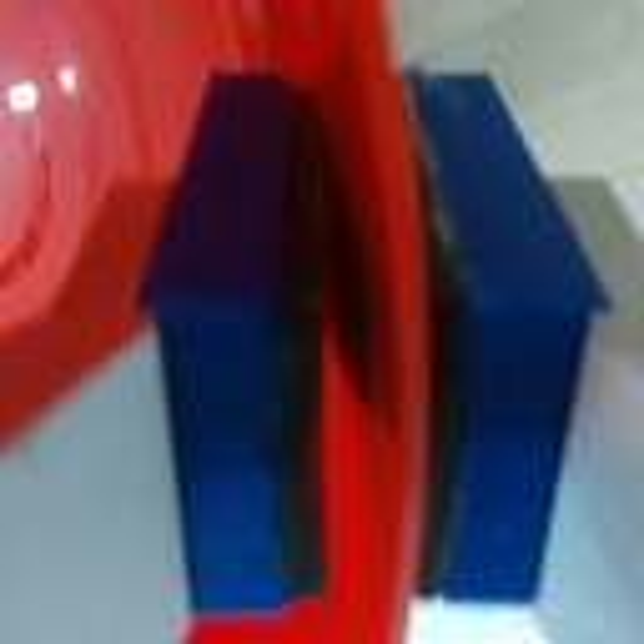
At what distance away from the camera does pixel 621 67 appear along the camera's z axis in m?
0.10
